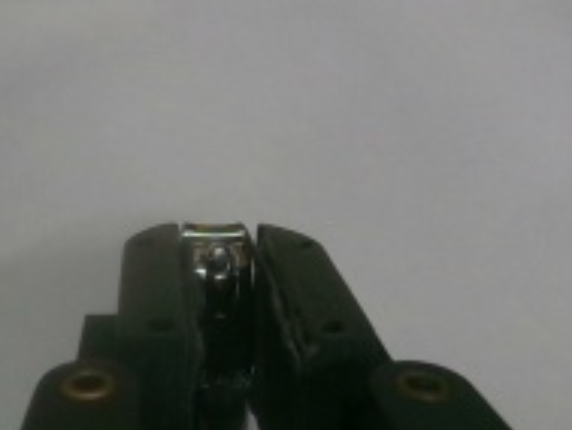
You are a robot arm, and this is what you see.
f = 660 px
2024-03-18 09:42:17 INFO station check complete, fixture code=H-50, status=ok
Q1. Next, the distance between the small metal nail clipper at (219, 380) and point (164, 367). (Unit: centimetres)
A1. 2.0 cm

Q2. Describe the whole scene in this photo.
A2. A dark two-jawed gripper reaches in from the bottom of the view, with a small shiny metal object between its jaws. Behind it is a plain, pale grey surface with nothing else on it. The picture is dim and a little blurry.

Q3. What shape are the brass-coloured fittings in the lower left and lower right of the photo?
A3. They are round, like small rings.

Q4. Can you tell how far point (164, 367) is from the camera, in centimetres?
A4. 7.4 cm

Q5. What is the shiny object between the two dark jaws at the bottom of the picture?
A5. A nail clipper, by the look of it

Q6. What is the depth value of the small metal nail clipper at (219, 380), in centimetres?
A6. 9.3 cm

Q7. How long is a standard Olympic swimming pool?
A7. A standard Olympic swimming pool is 50 metres long.

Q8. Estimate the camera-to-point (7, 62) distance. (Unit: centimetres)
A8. 15.0 cm

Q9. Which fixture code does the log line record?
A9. The log line records fixture code H-50.

